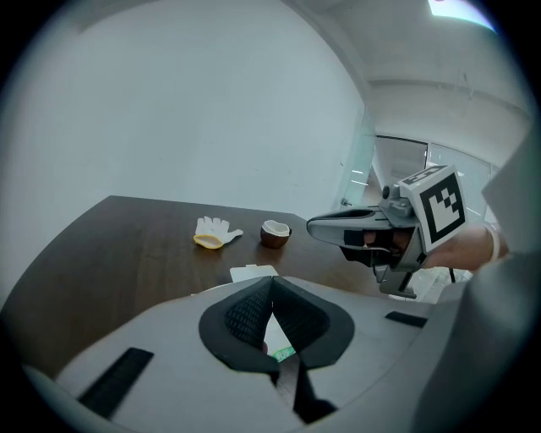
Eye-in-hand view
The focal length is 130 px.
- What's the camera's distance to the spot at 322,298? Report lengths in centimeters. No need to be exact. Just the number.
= 6
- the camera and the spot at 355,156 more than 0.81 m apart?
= Yep
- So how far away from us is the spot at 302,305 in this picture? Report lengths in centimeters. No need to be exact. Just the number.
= 7
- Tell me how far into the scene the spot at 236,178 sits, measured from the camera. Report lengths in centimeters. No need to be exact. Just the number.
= 75
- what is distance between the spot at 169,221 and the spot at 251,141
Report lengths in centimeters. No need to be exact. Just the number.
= 64
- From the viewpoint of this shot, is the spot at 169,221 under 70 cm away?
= Yep
